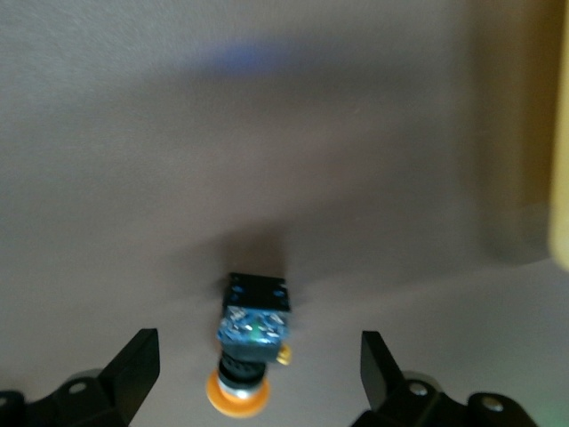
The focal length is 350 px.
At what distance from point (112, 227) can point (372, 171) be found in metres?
0.137

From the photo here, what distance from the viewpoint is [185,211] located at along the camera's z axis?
177mm

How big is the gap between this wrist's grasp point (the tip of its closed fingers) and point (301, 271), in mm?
49

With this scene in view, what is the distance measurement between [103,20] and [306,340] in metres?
0.202

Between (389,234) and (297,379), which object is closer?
(389,234)

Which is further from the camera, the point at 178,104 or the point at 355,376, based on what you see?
the point at 355,376

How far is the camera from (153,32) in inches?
5.47

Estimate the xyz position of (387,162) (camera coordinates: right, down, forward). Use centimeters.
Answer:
(5.1, -2.7, 17.6)

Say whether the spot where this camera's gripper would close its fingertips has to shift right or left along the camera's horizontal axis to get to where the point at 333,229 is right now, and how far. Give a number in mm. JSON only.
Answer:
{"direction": "right", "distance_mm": 37}

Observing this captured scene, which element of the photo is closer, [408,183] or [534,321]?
[408,183]

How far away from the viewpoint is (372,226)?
192mm

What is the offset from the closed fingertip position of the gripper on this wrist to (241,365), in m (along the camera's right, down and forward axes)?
(-0.014, 0.022, 0.022)

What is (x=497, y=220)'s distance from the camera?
196 millimetres

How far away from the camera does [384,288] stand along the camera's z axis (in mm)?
213

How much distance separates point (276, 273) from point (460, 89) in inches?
5.27

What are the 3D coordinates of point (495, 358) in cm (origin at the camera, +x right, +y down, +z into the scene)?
(15.5, 10.6, 25.3)

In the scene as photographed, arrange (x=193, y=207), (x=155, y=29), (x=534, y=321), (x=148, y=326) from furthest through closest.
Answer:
(x=534, y=321), (x=148, y=326), (x=193, y=207), (x=155, y=29)

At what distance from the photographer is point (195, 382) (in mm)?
232

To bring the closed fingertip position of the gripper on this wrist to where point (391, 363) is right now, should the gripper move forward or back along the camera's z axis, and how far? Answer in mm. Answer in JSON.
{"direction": "back", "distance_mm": 44}

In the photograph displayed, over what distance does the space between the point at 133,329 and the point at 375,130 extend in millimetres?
179

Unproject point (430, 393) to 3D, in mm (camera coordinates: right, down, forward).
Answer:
(43, 53, 102)

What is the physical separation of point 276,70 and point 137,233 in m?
0.108

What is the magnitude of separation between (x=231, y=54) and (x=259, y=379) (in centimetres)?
16.8

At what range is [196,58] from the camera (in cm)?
14.5

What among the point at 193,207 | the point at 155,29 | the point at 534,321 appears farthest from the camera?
the point at 534,321

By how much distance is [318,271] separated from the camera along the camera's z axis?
0.202 meters

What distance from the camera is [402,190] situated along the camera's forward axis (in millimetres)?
184
